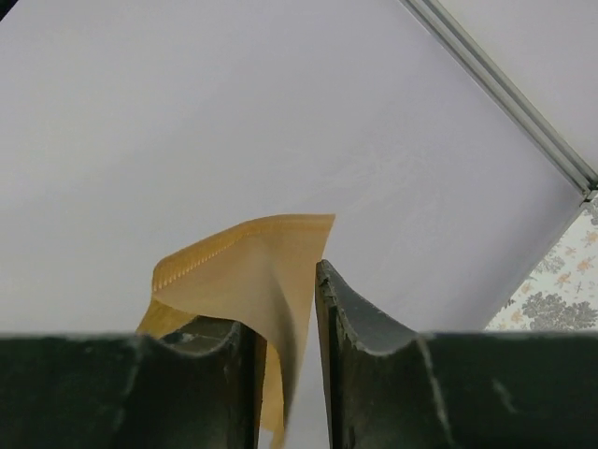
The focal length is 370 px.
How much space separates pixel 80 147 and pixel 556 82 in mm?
774

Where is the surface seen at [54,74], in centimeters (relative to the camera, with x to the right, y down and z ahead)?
(-37.7, -23.5, 56.2)

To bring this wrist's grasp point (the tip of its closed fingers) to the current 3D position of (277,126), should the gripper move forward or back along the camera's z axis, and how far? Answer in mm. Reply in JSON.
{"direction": "forward", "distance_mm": 477}

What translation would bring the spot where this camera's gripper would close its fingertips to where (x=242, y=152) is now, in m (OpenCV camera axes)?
(-0.091, -0.141, 0.473)

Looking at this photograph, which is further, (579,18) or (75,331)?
(75,331)

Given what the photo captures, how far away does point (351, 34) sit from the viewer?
0.63 meters

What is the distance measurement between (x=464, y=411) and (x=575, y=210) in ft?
2.80

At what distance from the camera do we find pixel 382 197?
67.0cm

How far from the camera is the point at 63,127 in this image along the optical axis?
0.57 m

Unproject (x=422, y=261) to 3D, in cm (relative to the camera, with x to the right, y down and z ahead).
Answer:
(23.9, 6.8, 69.7)

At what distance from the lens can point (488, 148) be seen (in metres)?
0.69

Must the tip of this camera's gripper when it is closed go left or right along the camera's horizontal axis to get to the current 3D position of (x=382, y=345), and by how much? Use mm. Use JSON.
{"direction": "right", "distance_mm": 18}

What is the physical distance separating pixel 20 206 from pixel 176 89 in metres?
0.31

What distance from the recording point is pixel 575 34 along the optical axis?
0.50 meters

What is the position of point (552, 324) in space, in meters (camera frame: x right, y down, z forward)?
(0.394, 0.151, 0.559)

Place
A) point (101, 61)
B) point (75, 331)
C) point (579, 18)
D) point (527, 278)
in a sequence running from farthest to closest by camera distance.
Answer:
point (527, 278) > point (75, 331) > point (101, 61) > point (579, 18)

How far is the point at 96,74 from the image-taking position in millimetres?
571

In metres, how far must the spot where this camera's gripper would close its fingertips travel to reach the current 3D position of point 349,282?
0.55

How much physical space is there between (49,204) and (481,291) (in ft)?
2.61

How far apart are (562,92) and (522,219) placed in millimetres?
241

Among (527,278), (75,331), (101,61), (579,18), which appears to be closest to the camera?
(579,18)

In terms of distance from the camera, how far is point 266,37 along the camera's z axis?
606mm

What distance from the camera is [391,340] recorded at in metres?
0.07

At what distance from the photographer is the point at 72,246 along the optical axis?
0.60 meters

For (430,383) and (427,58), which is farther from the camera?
(427,58)

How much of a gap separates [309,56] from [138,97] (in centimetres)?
29.1

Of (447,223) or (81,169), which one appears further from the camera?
(447,223)
